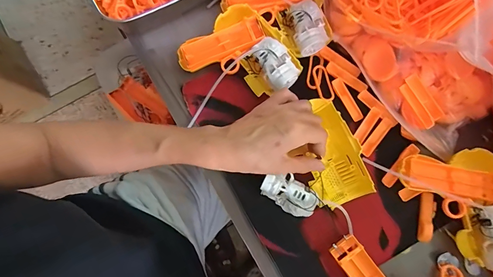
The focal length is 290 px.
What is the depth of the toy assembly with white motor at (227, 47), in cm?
38.0
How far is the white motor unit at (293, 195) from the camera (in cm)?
35.0
